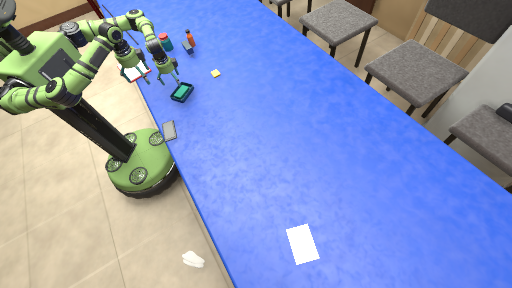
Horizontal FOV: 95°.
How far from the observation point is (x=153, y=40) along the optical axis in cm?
107.9

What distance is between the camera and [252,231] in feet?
3.144

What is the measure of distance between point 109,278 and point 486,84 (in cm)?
267.0

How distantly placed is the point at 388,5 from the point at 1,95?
10.046ft

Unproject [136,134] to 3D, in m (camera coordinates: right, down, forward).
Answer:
(-0.980, -0.078, 1.931)

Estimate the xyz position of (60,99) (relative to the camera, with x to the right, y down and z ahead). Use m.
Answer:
(-0.692, -0.157, 0.834)

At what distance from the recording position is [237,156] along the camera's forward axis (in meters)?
1.145

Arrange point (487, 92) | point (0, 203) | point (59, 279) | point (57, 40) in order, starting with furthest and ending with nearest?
point (0, 203)
point (59, 279)
point (487, 92)
point (57, 40)

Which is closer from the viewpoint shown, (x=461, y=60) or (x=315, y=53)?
(x=315, y=53)

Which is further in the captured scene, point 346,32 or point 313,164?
point 346,32

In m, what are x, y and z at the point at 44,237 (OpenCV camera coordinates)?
(-1.630, 0.721, 1.815)

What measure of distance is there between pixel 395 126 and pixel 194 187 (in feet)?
3.274

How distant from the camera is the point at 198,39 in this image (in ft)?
5.459

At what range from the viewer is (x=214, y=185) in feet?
3.544

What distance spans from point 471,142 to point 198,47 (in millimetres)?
1751

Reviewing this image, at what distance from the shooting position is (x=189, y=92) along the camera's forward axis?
137.9 centimetres

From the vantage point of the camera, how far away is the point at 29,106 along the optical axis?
89.5 centimetres

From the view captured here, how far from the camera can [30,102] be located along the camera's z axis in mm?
877

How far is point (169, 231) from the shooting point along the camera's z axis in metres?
1.734

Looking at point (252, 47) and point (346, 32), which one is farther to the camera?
point (346, 32)

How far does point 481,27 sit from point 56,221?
10.516 feet

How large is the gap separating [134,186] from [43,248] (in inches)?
34.04

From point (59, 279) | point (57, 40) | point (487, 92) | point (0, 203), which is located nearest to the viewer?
point (57, 40)
